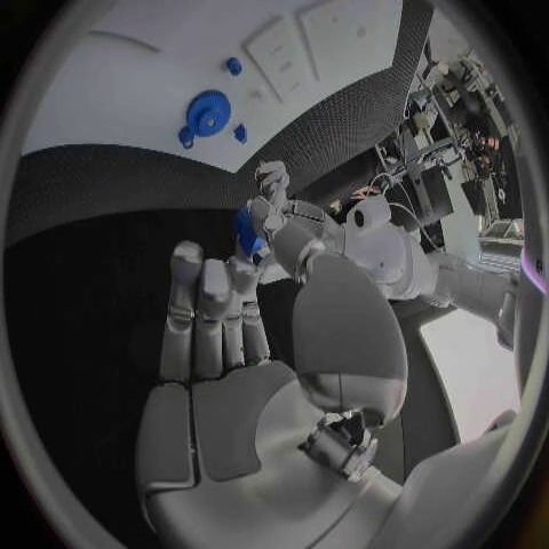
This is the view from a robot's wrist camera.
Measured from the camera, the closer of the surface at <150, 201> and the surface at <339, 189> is the surface at <150, 201>.
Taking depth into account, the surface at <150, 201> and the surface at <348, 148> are 23 in apart.
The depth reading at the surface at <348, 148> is 17 in.
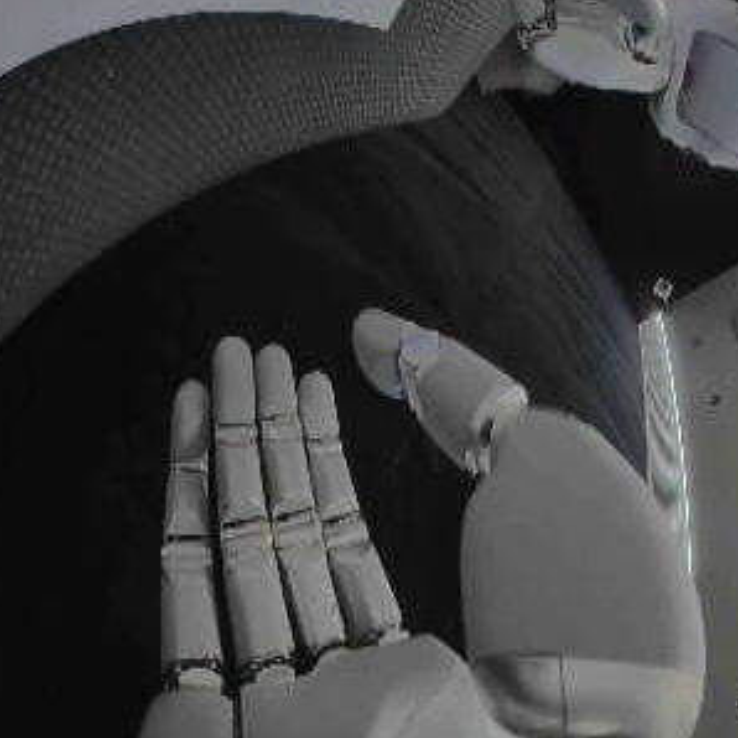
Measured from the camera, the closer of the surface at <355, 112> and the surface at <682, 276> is the surface at <355, 112>.
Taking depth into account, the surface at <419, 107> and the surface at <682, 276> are 111 in apart.
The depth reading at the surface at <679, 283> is 78 in.
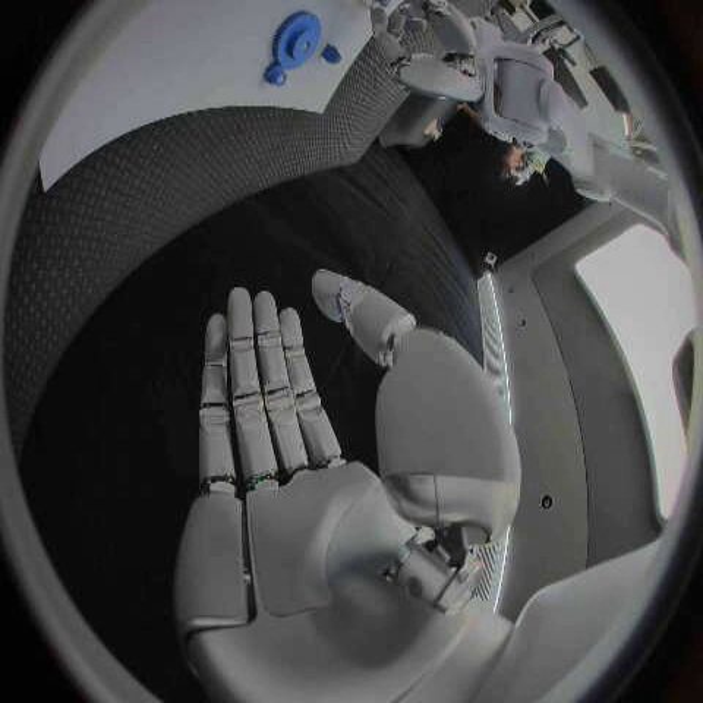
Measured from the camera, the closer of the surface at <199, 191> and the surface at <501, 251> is the surface at <199, 191>.
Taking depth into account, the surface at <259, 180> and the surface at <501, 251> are 123 in apart.
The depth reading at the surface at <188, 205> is 7 in.
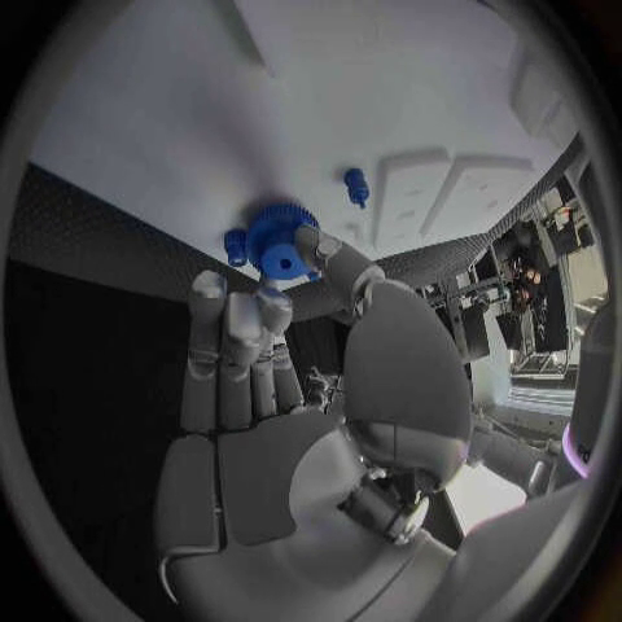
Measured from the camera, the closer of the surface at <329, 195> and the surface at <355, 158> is the surface at <355, 158>.
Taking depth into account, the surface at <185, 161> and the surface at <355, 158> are 4 in apart.
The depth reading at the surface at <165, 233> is 4 in.
